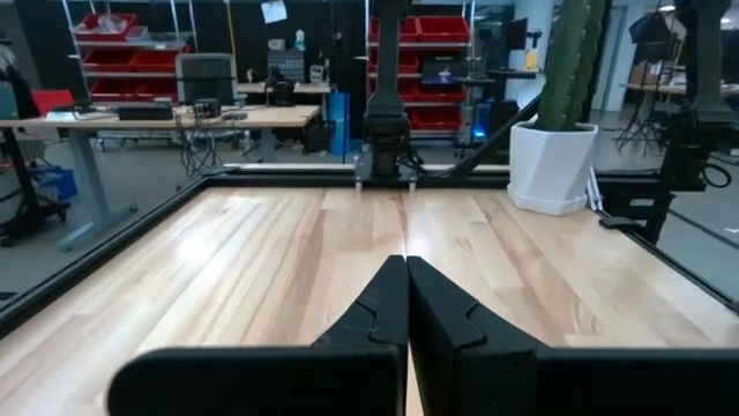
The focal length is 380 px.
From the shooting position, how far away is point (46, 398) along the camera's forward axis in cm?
28.7

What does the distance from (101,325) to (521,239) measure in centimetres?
52.1

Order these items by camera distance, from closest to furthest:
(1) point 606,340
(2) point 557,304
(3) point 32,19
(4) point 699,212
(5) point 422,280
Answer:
(5) point 422,280, (1) point 606,340, (2) point 557,304, (4) point 699,212, (3) point 32,19

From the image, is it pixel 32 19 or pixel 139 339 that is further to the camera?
pixel 32 19

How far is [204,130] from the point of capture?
2.03m

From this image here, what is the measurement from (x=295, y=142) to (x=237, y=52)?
6.627 feet

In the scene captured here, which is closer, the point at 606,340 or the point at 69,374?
the point at 69,374

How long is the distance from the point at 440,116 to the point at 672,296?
431.6 cm

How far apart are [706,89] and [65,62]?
6026 mm

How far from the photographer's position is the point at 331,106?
14.498ft

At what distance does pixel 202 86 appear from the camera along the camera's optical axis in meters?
3.05

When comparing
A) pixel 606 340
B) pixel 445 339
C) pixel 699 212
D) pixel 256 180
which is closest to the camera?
pixel 445 339

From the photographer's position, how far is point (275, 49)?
15.239 ft

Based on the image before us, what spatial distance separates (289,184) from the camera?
0.77 m

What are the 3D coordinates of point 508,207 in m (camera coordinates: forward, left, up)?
(0.658, -0.240, 0.007)

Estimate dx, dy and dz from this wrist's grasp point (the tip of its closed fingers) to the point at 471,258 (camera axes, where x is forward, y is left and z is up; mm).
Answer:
(385, -121, -43)

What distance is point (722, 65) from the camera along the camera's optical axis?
663 mm

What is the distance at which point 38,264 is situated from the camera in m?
2.17

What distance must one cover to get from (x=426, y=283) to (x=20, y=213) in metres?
3.31

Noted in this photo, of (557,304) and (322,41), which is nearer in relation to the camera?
(557,304)

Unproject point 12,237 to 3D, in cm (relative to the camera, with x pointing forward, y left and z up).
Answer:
(239.9, 233.5, -16.9)

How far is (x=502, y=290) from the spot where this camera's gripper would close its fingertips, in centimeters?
35.0

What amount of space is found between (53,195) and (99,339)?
3255mm

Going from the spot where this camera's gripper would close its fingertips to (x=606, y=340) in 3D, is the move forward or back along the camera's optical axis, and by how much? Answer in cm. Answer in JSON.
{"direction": "forward", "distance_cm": 23.8}

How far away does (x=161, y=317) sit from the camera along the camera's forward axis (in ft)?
1.24

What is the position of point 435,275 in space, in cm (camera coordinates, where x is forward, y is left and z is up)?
(9.0, -1.5, -1.5)

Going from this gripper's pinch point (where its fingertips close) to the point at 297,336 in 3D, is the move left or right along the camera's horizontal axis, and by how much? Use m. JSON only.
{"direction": "left", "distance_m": 0.081}
